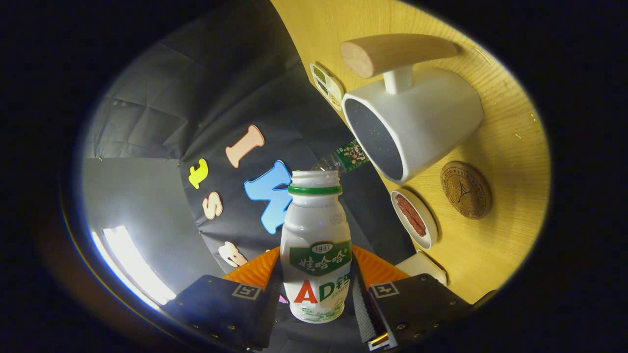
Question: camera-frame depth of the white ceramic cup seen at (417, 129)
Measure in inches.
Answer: About 2.6 inches

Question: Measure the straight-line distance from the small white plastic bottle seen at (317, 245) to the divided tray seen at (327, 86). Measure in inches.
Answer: About 17.4 inches

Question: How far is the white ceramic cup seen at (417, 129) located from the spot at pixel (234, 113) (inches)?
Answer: About 41.2 inches

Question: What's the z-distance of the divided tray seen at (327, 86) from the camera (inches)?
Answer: About 14.5 inches

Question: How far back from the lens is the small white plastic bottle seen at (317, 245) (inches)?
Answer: About 3.9 inches

